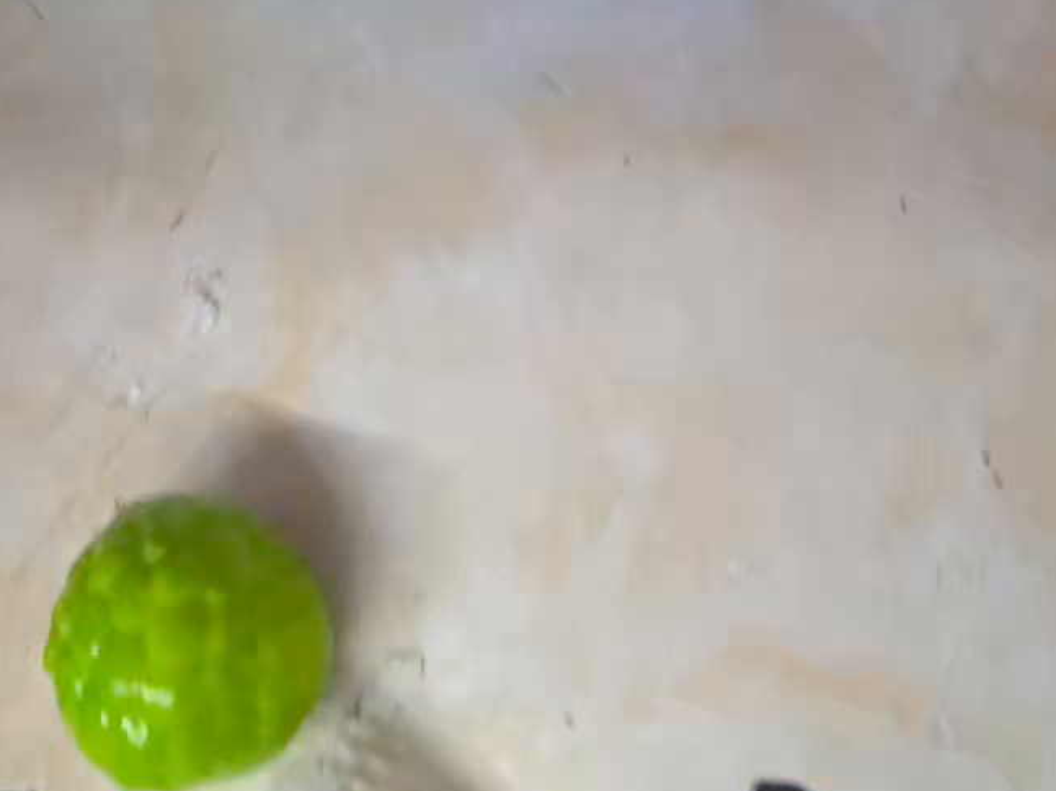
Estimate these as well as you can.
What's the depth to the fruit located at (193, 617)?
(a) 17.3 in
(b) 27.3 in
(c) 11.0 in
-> (c) 11.0 in
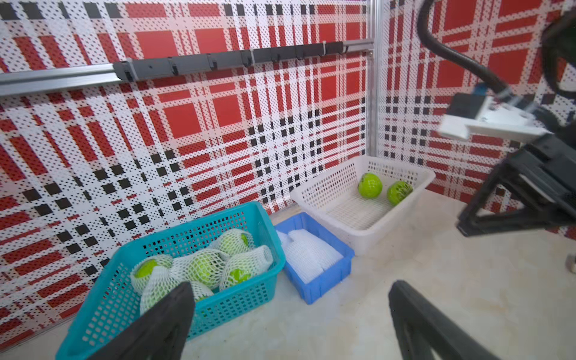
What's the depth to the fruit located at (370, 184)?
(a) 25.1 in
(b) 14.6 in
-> (a) 25.1 in
